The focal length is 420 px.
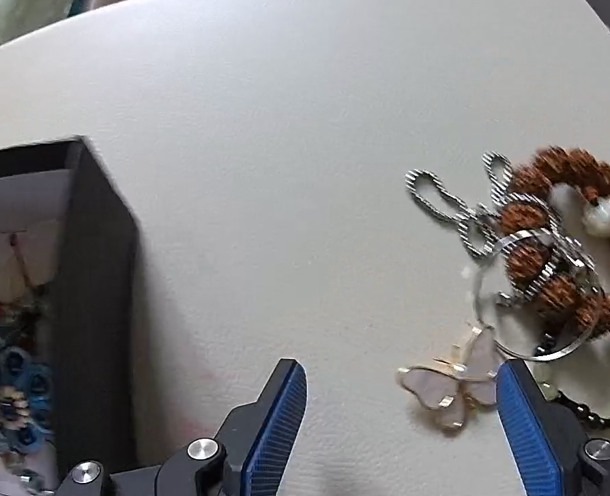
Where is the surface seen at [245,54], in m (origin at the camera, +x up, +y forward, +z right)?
(0.096, 0.195, -0.034)

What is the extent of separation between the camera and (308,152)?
175 millimetres

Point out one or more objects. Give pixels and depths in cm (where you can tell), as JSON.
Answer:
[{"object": "silver bangle", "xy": [538, 336]}, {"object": "black box", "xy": [99, 263], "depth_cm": 12.2}, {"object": "silver chain", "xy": [448, 208]}, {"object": "brown bead bracelet", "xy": [605, 246]}, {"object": "white table", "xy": [272, 112], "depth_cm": 18.2}]

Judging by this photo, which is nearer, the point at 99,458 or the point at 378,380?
the point at 99,458

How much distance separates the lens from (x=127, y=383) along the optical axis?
0.447 ft

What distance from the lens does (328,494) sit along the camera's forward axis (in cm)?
12.7

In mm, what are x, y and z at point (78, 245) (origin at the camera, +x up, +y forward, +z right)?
(1, 107, -65)

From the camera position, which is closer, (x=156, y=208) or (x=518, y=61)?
(x=156, y=208)

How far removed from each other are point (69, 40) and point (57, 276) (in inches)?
7.34

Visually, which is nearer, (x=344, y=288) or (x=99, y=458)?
(x=99, y=458)

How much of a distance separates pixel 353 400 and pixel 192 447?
7.0 centimetres

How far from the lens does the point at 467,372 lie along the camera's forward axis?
139mm

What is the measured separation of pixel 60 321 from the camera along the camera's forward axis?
0.094m

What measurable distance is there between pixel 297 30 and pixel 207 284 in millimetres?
139

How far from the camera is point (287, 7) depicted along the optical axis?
0.687 feet

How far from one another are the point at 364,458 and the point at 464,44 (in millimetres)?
212

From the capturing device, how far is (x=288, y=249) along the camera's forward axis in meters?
0.160

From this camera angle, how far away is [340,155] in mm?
175
